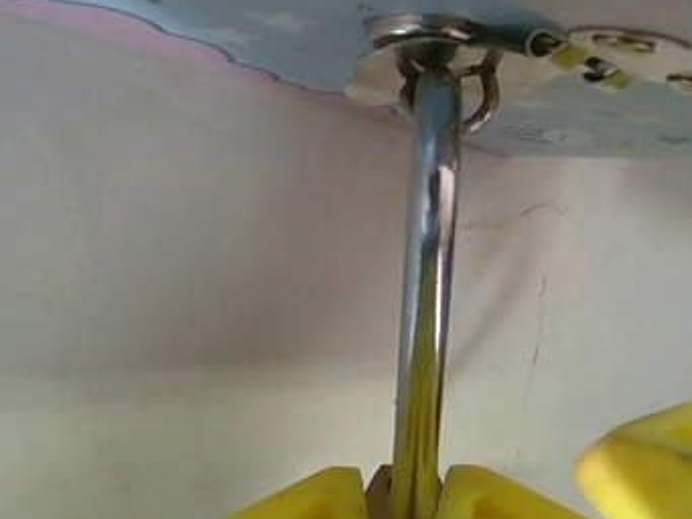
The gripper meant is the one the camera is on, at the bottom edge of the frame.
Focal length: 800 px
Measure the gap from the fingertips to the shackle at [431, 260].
4.0 cm

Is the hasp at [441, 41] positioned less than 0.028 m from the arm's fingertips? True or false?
false

